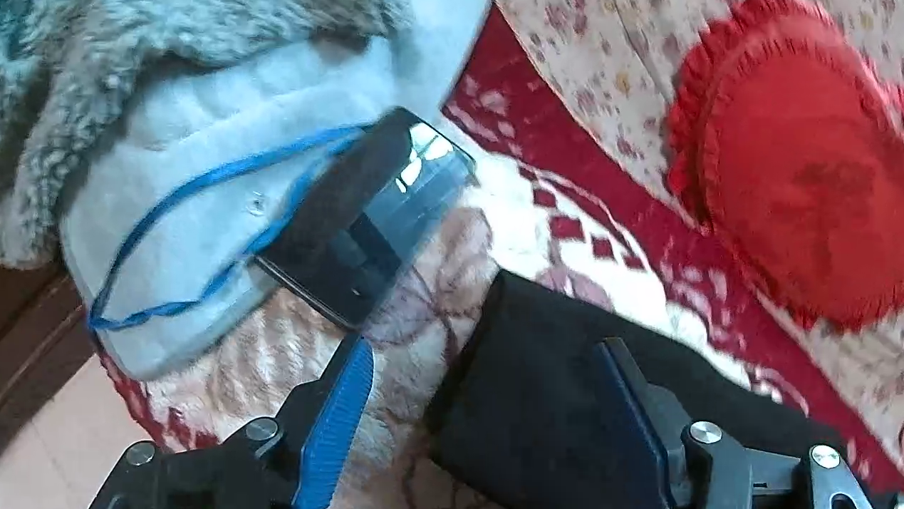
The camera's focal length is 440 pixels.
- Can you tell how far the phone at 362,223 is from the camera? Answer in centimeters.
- 25.1 centimeters
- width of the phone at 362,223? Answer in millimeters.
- 75 millimeters
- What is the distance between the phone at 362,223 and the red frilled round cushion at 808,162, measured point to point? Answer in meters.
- 0.430 meters
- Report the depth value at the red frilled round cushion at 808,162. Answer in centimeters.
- 35.8 centimeters
